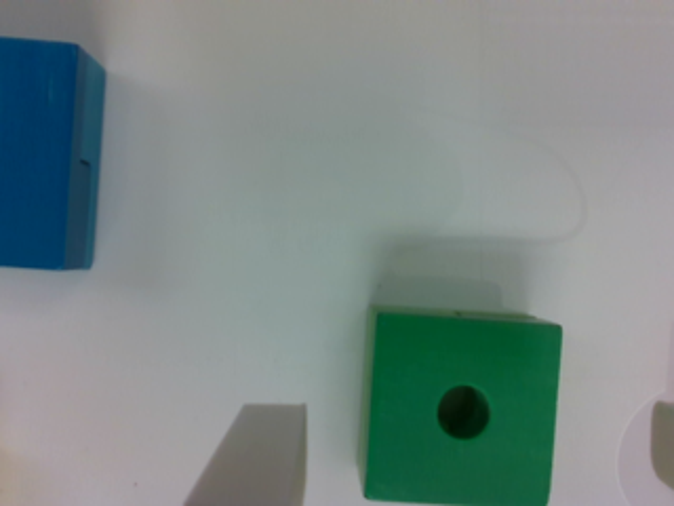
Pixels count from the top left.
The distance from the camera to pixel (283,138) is 0.22 meters.
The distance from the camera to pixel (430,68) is 0.22 meters.
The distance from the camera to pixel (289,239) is 0.22 meters.
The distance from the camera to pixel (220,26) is 0.22 meters.
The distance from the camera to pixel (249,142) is 0.22 meters.
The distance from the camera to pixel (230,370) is 0.22 meters.
